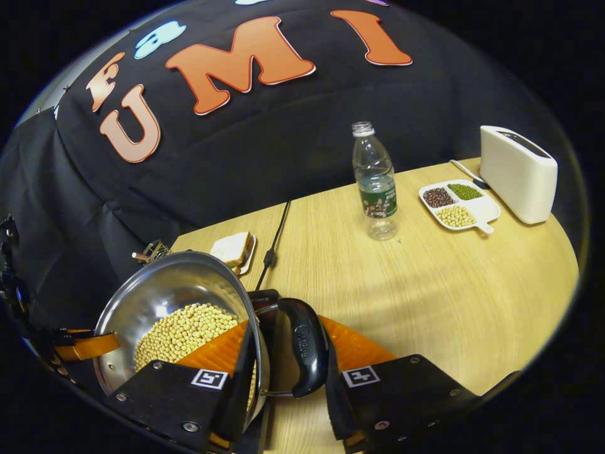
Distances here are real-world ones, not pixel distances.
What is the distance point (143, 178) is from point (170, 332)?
0.684 m

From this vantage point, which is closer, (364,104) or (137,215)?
(364,104)

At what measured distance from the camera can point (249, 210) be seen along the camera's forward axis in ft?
2.217

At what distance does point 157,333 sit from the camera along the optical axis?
0.176 metres

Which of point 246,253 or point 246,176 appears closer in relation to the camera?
point 246,253

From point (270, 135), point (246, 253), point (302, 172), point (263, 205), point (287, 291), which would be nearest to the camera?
point (287, 291)

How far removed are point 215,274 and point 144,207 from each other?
2.523 feet

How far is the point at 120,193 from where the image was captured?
0.600 metres

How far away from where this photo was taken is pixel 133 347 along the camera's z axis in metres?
0.148

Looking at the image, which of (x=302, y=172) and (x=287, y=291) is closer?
(x=287, y=291)

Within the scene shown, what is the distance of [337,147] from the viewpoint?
1.701 feet

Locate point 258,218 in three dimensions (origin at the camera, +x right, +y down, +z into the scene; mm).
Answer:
(-126, -28, 566)

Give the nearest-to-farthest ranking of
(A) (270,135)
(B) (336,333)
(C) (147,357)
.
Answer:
(B) (336,333) → (C) (147,357) → (A) (270,135)

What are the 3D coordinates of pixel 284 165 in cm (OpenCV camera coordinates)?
(-4.9, -20.2, 56.0)

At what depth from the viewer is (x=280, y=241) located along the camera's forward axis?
1.474 feet

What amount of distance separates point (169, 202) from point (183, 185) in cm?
12.7

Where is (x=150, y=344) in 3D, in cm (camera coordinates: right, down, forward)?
(-18.9, 17.2, 16.0)

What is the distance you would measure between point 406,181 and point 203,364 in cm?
55.7

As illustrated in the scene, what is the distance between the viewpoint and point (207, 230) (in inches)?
24.40

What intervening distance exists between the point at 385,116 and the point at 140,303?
696 millimetres

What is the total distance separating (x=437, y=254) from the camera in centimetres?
27.9

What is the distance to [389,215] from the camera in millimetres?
318

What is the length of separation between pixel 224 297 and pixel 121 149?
0.770 m
